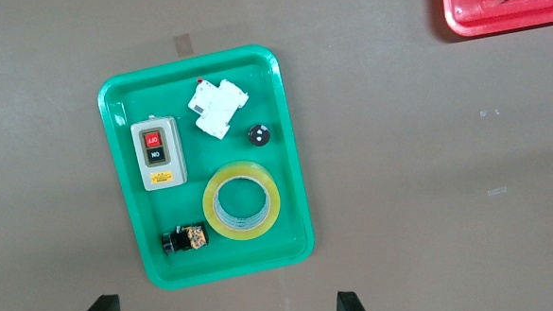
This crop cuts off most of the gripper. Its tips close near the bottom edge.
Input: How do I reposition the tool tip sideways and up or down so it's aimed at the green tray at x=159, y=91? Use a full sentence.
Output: Aiming the tool tip at the green tray without moving forward requires 0.130 m left and 0.133 m up.
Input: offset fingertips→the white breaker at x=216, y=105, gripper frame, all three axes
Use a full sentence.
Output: In the tool frame, the white breaker at x=216, y=105 is offset from the fingertips by 0.043 m left, 0.110 m up and 0.359 m forward.
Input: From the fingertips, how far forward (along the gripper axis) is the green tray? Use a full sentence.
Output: Counting only the direction the gripper points, the green tray is ahead of the jaw tips by 0.390 m.
